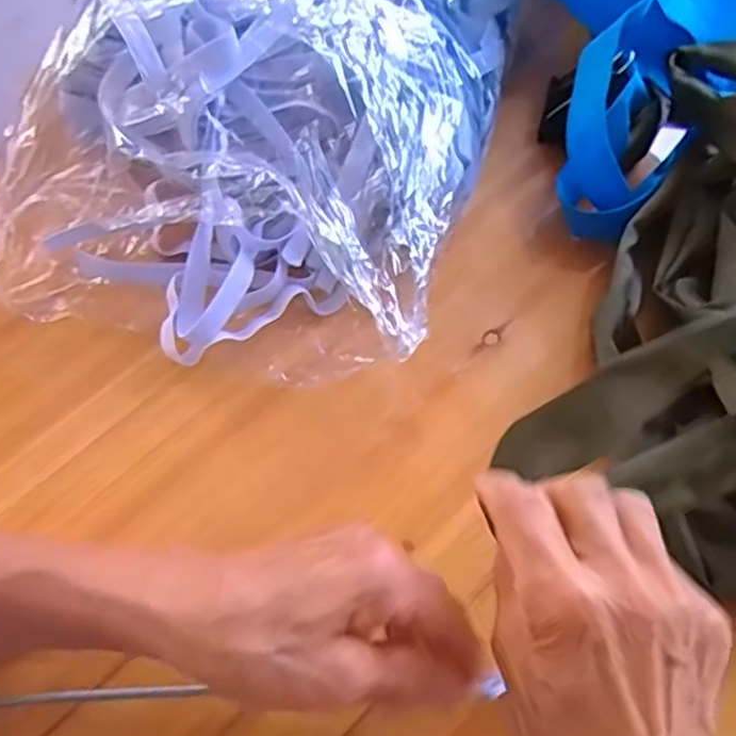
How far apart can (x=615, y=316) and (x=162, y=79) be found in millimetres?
263

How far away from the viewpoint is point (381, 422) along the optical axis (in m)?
0.36

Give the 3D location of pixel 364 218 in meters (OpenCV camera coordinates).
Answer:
(-0.002, -0.069, 0.329)

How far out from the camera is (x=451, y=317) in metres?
0.39

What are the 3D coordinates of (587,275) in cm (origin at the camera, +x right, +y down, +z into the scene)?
(12.6, -5.3, 40.8)

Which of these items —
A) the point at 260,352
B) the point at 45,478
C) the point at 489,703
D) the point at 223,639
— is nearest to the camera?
the point at 223,639

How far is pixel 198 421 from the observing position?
0.36m

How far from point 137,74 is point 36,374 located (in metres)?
0.16

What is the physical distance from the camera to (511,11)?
1.431 ft

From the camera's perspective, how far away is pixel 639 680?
0.21 m

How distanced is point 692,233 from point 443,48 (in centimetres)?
16.9

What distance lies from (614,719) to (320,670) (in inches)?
3.61

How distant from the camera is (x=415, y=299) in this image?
0.32m

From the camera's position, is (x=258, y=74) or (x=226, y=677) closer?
(x=226, y=677)

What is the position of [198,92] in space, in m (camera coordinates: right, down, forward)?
(-0.085, -0.137, 0.350)

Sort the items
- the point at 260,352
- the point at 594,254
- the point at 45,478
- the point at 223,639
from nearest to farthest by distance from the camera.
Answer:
the point at 223,639
the point at 45,478
the point at 260,352
the point at 594,254

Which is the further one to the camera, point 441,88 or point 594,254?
point 594,254

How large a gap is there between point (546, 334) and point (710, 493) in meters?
0.12

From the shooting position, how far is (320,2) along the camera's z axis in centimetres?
36.8

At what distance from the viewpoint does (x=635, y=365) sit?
0.28 m

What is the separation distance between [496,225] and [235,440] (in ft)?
0.66

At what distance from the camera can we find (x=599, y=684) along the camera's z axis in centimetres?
21.1

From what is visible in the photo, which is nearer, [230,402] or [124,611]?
[124,611]
